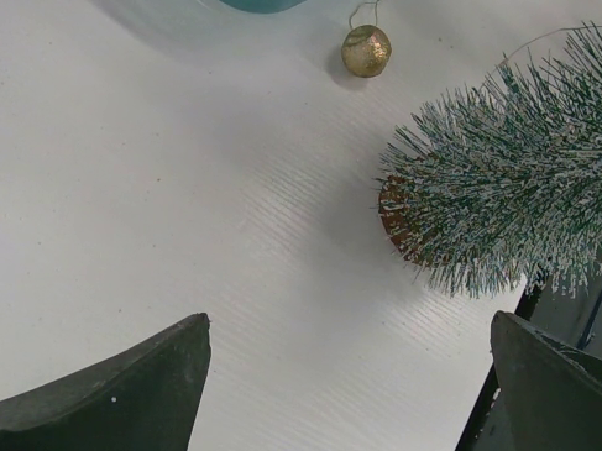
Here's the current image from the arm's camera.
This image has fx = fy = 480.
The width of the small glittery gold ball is 35 mm.
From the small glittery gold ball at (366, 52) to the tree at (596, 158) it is 211 mm.
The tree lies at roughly 200 mm from the camera.
